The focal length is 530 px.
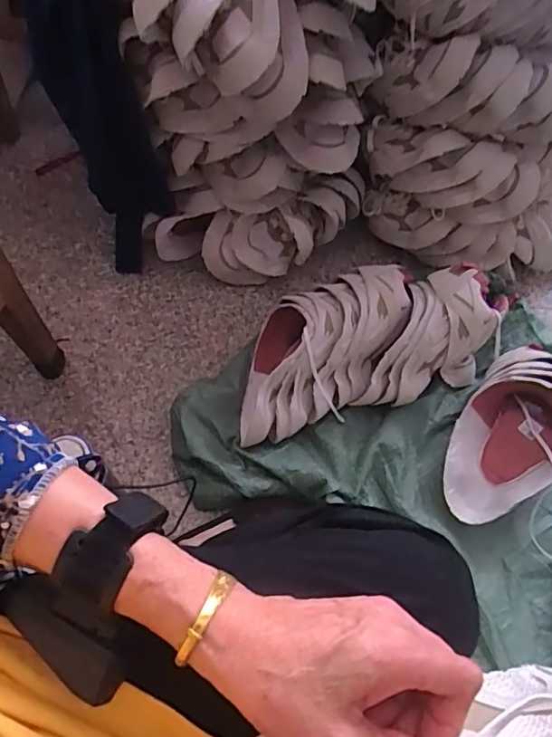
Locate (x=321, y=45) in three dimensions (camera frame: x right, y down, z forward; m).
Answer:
(0.066, -0.469, 0.778)

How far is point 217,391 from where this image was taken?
33.52 inches

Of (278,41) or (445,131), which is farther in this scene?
(445,131)

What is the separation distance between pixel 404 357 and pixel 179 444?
37.6 cm

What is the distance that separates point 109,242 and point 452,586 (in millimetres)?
1026

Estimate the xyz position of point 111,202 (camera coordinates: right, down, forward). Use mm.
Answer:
(-355, -359, 1156)

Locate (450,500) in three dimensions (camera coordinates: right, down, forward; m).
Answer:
(0.263, 0.199, 0.807)

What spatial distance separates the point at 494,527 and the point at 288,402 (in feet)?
1.205

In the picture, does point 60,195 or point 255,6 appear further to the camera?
point 60,195

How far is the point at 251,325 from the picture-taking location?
3.322ft

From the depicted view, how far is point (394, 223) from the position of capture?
108.1 cm

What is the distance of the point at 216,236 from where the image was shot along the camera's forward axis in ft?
3.465

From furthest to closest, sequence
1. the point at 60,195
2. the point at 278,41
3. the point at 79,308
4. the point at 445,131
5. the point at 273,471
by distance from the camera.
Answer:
the point at 60,195 > the point at 79,308 > the point at 445,131 > the point at 273,471 > the point at 278,41

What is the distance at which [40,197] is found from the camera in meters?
1.270

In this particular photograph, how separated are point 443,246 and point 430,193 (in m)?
0.122

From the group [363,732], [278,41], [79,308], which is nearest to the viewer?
[363,732]

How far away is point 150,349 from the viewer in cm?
97.4

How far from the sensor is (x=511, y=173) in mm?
977

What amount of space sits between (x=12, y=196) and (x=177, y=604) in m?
1.291

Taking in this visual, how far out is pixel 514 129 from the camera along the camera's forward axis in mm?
910

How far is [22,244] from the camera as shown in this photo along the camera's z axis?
3.800ft

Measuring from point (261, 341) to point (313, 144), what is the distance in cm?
34.0

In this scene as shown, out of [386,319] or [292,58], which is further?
[386,319]
